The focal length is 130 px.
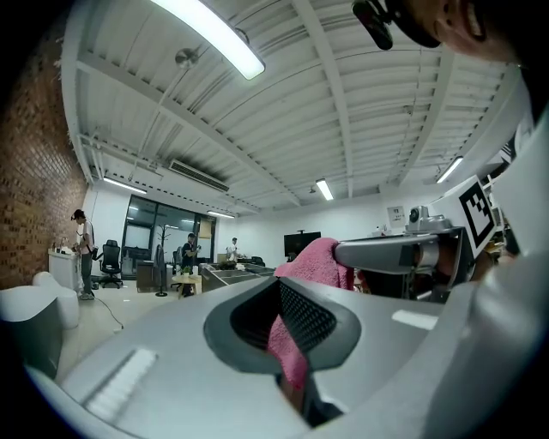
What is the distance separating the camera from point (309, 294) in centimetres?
7.7

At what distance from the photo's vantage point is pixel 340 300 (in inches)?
2.57

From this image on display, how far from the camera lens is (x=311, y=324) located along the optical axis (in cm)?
6.6

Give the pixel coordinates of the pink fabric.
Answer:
(292, 343)

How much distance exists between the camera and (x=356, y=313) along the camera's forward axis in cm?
5.1

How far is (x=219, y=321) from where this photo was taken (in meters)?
0.05

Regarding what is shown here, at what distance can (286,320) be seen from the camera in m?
0.09

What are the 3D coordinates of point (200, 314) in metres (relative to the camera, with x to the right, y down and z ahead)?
(-0.040, 0.054, 0.050)

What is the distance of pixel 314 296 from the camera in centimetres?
7.3

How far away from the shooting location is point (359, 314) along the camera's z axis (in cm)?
4.9

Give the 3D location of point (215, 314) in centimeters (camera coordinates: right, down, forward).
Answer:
(-3.2, 5.4, 5.3)
